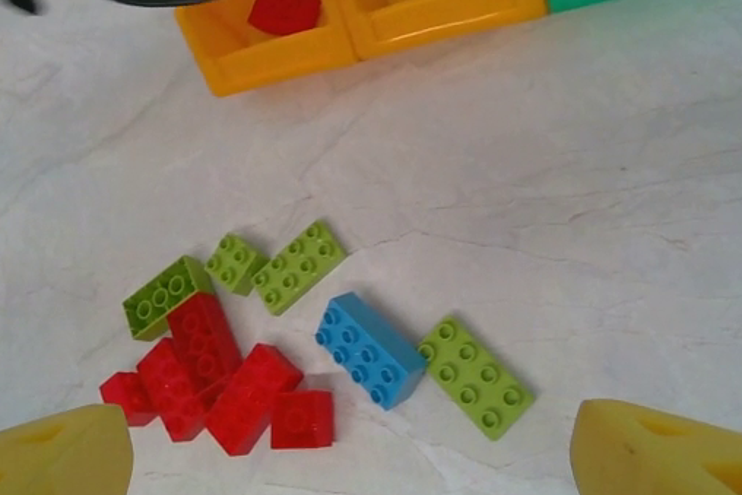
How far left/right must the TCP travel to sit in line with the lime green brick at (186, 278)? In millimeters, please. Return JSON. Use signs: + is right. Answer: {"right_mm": -112}
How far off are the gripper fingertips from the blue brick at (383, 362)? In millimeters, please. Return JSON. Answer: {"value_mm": 227}
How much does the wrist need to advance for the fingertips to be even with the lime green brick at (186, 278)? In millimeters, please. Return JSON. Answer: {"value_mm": 278}
